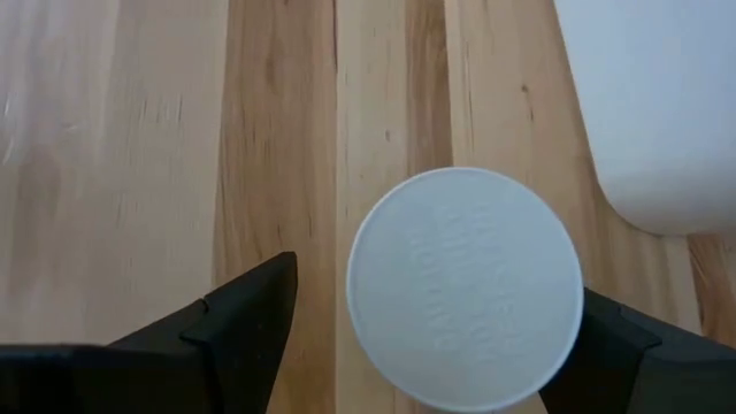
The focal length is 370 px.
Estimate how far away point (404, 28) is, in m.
0.158
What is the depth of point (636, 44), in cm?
11.9
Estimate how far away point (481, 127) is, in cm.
15.1
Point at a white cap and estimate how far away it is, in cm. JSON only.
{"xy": [466, 289], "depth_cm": 7.4}
